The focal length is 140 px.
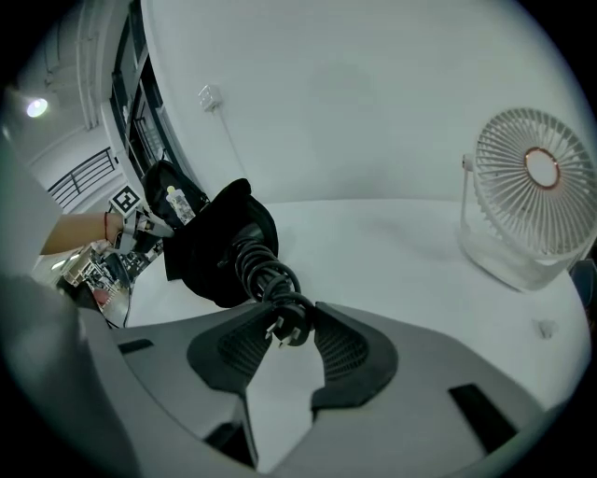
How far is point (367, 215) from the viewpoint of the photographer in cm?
26.2

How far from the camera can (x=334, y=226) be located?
0.886 ft

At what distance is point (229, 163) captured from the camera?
22.74 inches

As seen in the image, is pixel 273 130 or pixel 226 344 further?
pixel 273 130

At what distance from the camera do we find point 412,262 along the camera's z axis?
0.481 feet

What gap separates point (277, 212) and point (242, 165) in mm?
320

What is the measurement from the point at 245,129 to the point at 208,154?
0.957ft

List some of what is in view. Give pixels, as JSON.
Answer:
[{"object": "coiled black cord", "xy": [260, 267]}]

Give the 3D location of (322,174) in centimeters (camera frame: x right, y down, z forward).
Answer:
(8.3, -20.1, 43.2)

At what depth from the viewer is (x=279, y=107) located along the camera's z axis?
0.34 m

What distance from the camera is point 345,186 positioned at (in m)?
0.42

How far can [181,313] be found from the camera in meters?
0.21

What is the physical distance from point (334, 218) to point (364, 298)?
185 millimetres

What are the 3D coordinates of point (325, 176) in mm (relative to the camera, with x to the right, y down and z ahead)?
(92, -192, 434)

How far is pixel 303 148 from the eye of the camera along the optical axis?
0.41 m

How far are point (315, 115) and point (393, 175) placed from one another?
0.28 metres

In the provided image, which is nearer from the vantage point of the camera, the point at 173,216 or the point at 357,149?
the point at 357,149

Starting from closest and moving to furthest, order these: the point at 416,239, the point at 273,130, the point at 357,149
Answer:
the point at 416,239
the point at 357,149
the point at 273,130
